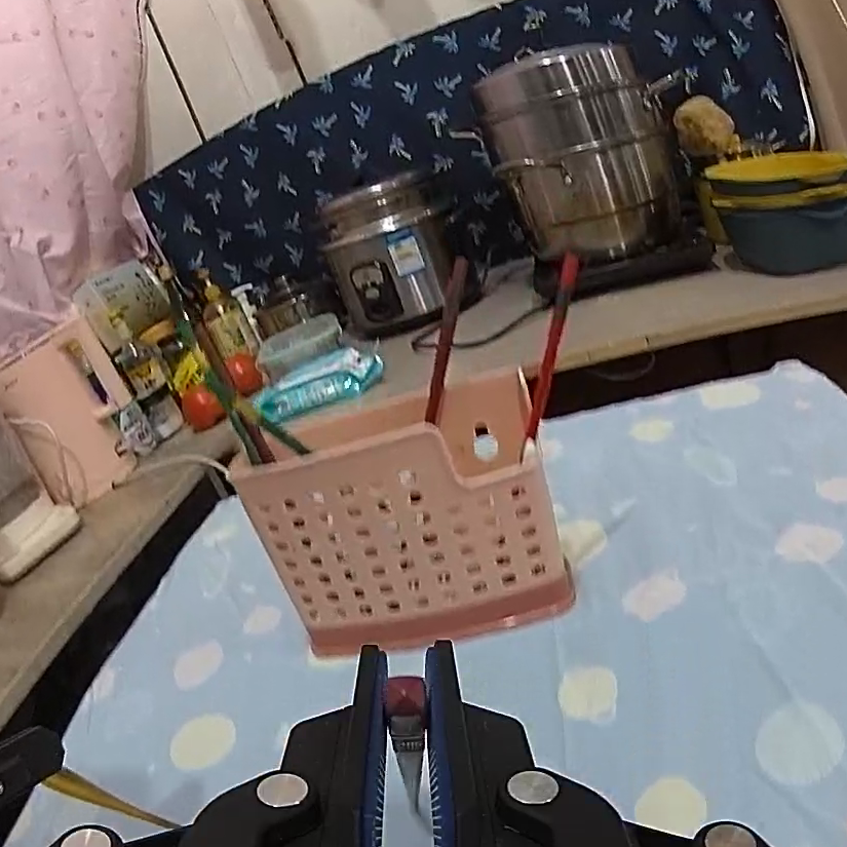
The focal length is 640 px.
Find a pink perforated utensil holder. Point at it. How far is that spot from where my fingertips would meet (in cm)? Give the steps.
Where the fingertips would meet: at (414, 683), depth ≈ 12.9 cm
Pink perforated utensil holder: at (407, 534), depth ≈ 37.6 cm
Forward = object depth − fingertip depth = 37.6 − 12.9 = 24.7 cm
Right of the fingertips ≈ -0.2 cm
Down from the fingertips ≈ -2.1 cm
Total distance = √(forward² + right² + down²) = √(24.7² + (-0.2)² + (-2.1)²) = 24.8 cm
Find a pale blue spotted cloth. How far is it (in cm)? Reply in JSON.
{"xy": [795, 645], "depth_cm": 29.3}
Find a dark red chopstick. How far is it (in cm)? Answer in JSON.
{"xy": [572, 265], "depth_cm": 35.3}
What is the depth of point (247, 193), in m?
1.246
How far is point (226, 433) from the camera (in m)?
0.860
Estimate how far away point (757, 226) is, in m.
0.682
